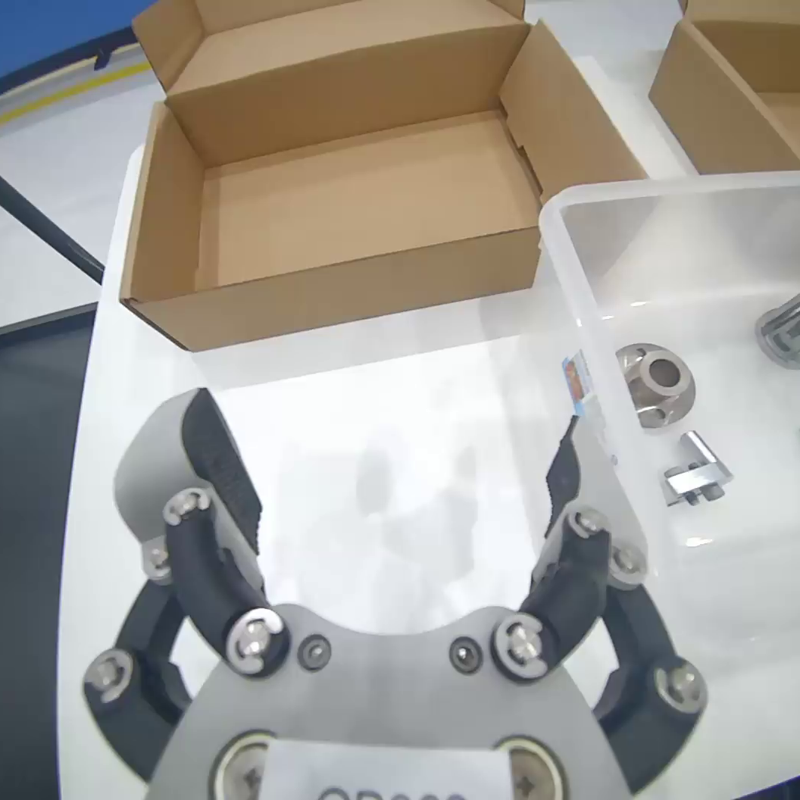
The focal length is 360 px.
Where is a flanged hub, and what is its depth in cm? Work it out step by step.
Location: (654, 379)
Edges: (647, 344), (674, 423)
Span in pixels = sqrt((674 - 647)^2 + (423 - 344)^2) = 83 px
Actual span ≈ 5.2 cm
Distance from the camera = focal length * actual span / span in pixels = 360 * 5.2 / 83 = 22.6 cm
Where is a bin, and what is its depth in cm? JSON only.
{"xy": [651, 190], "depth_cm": 17.1}
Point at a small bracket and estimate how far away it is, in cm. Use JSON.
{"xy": [697, 476], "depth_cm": 19.1}
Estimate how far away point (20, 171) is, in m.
1.28
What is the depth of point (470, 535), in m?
0.21
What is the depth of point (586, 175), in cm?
23.4
